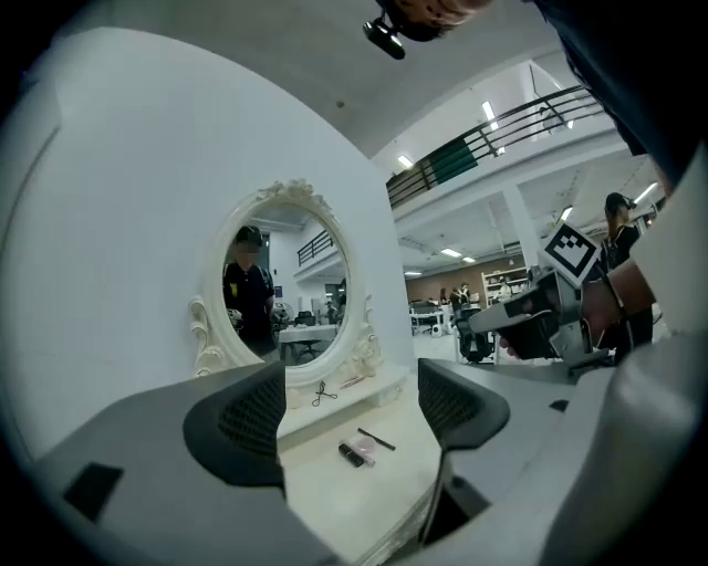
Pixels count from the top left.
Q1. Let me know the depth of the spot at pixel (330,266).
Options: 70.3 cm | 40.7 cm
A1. 70.3 cm

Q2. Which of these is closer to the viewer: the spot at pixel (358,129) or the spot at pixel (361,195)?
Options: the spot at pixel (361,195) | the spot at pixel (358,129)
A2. the spot at pixel (361,195)

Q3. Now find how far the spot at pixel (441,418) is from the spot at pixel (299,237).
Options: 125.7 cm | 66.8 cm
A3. 66.8 cm

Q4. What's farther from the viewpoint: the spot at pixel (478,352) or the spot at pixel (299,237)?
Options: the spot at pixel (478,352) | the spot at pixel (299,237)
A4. the spot at pixel (478,352)

